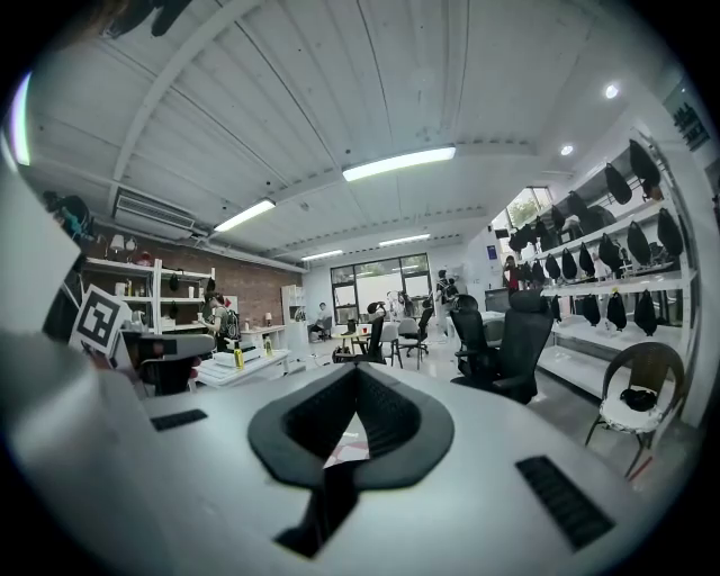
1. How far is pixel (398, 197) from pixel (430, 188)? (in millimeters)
It comes to 551 mm.
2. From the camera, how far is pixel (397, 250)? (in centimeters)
Looks like 463.7 cm.
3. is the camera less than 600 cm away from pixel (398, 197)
Yes.
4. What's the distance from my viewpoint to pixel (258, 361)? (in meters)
1.187 m or so.
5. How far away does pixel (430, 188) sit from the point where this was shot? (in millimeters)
Around 2480 mm.
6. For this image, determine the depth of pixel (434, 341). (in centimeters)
Its depth is about 372.6 cm.
